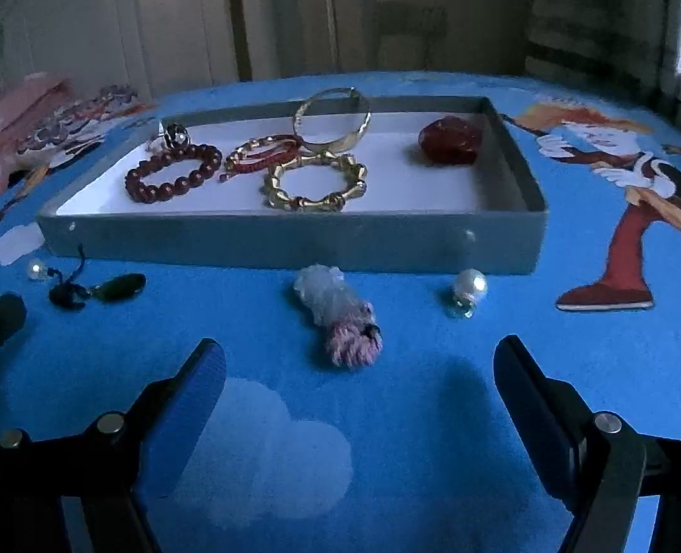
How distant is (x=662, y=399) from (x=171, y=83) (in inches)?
49.56

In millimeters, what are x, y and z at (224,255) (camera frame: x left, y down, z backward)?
(56, -10, -182)

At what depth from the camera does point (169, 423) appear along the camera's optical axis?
0.258 feet

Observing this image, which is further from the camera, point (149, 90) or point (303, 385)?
point (149, 90)

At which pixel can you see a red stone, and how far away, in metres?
[450,139], 0.230 metres

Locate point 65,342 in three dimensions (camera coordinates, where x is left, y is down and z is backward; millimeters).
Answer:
(136, 35, -156)

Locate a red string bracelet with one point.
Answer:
[260, 154]

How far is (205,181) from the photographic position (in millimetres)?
264

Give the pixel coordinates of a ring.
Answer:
(176,135)

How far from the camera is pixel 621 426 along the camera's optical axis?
0.207 feet

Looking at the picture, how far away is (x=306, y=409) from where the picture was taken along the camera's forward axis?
0.126 m

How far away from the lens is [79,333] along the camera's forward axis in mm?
160

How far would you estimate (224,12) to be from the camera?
83.2 cm

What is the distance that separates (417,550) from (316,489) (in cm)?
3.5

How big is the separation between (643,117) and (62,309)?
56.8 cm

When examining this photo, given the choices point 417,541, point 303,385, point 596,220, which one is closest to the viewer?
point 417,541

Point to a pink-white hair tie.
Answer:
(343, 318)

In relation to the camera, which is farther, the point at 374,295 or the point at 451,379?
the point at 374,295

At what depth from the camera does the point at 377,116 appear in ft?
0.946

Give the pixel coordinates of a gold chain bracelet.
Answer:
(315, 186)

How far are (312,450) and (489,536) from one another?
0.060m

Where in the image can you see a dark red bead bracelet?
(173,173)

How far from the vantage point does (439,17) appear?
0.781 m
